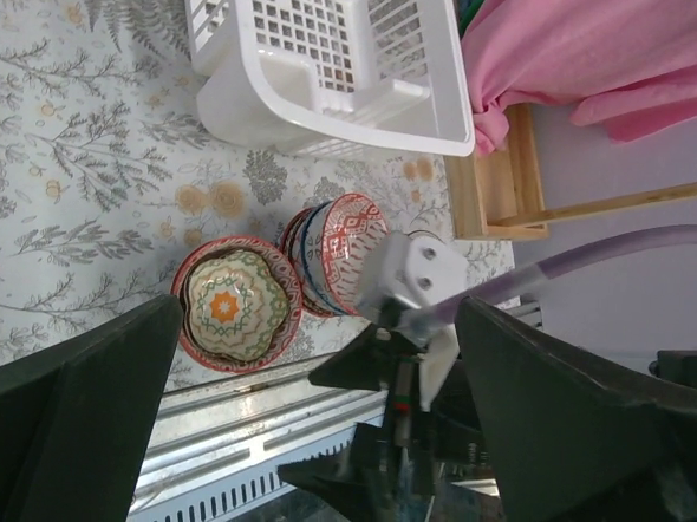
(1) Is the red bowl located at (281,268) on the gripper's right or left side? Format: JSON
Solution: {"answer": "left"}
